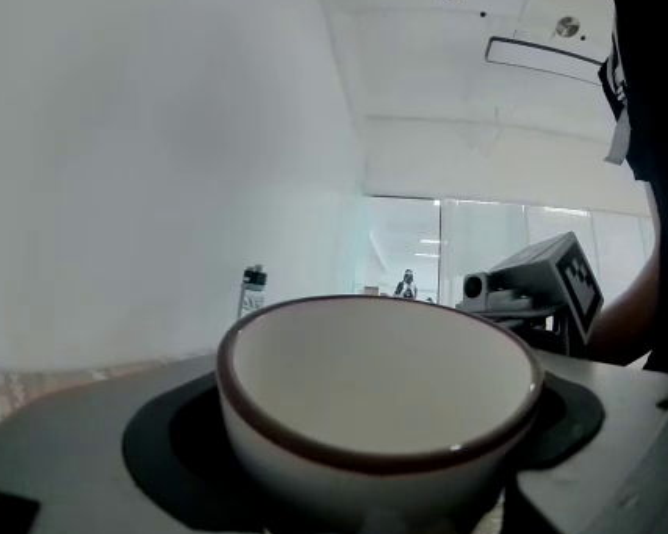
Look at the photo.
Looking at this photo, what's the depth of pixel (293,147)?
1043 mm
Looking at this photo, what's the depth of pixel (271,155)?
882 mm
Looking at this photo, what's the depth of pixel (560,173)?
2341 mm
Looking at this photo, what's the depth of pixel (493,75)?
1657 mm
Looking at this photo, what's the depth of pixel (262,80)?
703 mm
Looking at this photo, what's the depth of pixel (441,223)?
3024 mm
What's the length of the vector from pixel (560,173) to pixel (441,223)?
2122 mm
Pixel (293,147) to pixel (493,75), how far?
2486 mm
